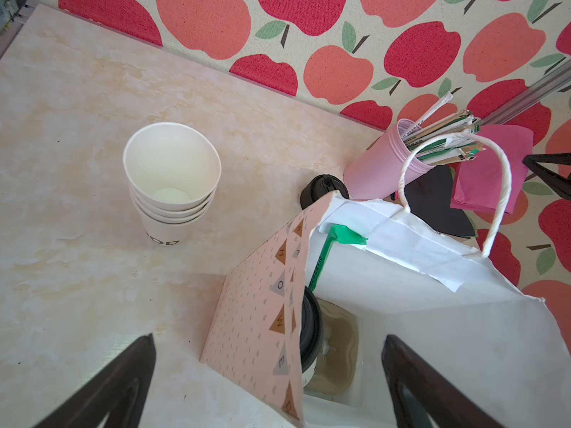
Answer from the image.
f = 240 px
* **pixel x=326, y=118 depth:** 63.9 centimeters
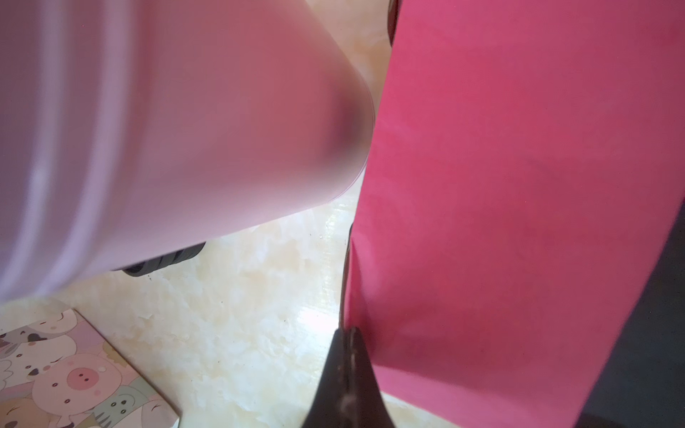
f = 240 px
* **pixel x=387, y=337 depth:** 9.6 centimeters
